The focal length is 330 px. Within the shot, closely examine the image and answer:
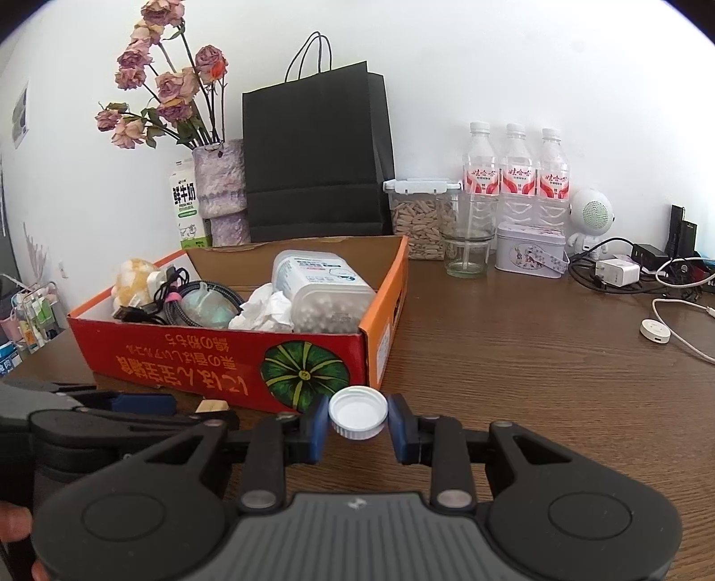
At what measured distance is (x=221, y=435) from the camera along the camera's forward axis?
0.268 feet

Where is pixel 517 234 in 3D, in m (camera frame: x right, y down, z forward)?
(0.223, -0.124, 0.419)

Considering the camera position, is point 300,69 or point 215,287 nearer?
point 215,287

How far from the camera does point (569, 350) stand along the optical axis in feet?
0.860

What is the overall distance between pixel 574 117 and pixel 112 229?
4.273 feet

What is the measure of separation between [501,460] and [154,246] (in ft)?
3.379

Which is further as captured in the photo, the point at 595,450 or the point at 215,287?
the point at 215,287

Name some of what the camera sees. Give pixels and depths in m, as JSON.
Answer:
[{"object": "white bottle cap", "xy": [358, 412], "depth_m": 0.135}, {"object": "printed green pumpkin", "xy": [304, 373], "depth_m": 0.196}, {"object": "black paper bag", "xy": [317, 161], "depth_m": 0.486}]

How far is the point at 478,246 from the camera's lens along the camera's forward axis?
1.374ft

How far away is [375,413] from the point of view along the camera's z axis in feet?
0.439

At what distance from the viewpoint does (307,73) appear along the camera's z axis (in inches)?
19.52

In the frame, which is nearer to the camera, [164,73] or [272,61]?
[164,73]

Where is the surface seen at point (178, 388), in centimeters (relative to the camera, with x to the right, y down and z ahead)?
(-14.8, 5.4, 24.1)

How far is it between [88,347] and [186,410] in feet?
0.503

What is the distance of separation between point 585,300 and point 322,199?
418 mm

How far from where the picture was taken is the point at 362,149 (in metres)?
0.451

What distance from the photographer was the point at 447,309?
35.4 cm

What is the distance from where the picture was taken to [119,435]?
0.097 meters
